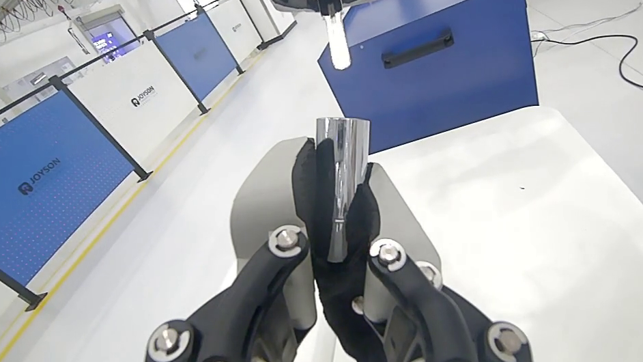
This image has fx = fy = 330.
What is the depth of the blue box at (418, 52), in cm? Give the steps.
Physical size ≈ 40.4 cm
Endpoints: (327, 80), (527, 20)
Size in pixels = √((527 - 327)² + (80 - 20)²) = 209 px
Depth = focal length × physical size / size in pixels = 330 × 40.4 / 209 = 63.8 cm
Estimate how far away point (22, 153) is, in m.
2.649
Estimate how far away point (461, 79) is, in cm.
66.2
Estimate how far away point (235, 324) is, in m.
0.068
